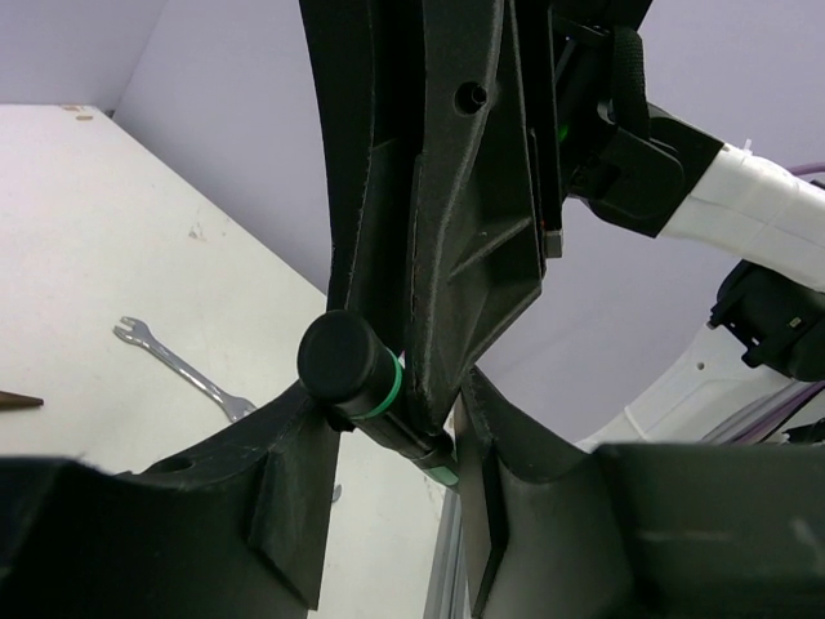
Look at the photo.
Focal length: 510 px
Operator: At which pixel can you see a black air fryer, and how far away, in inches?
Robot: I'd need a view that shows the black air fryer, and this one doesn't.
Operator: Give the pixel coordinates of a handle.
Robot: (351, 364)
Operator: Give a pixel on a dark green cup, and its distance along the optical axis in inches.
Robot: The camera can't see the dark green cup from here.
